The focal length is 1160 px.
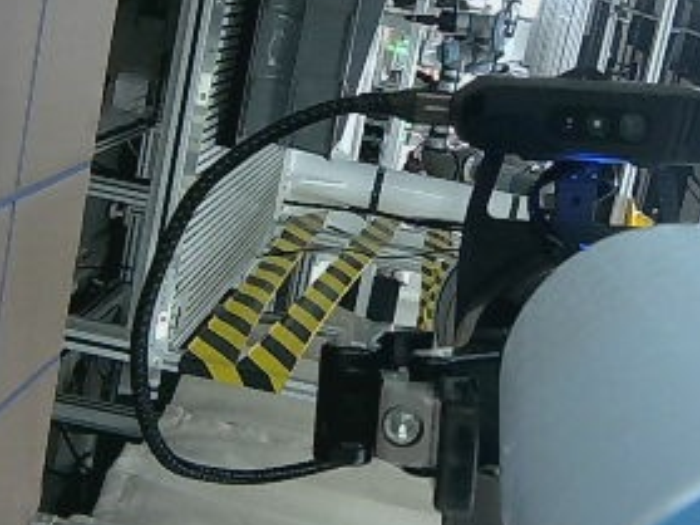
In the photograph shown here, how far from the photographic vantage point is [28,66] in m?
1.120

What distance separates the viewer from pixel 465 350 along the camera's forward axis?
288mm

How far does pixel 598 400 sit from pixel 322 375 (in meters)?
0.127

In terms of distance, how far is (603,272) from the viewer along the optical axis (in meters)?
0.192

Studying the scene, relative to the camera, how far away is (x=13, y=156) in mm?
1141

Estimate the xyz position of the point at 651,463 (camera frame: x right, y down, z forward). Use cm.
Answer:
(3.5, 2.3, 13.4)

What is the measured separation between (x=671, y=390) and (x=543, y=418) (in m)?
0.024

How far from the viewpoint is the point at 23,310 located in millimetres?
1283

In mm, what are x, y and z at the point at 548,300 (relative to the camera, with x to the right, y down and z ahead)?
(34, 6, 198)

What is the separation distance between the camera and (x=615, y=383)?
0.155 meters

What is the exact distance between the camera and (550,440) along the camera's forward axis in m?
0.157

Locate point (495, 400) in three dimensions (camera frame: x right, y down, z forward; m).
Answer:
(0.034, 0.032, 0.270)

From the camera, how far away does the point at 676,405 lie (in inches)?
5.56

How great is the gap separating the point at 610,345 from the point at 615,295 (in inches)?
0.66

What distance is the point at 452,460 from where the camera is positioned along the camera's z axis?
0.267 meters
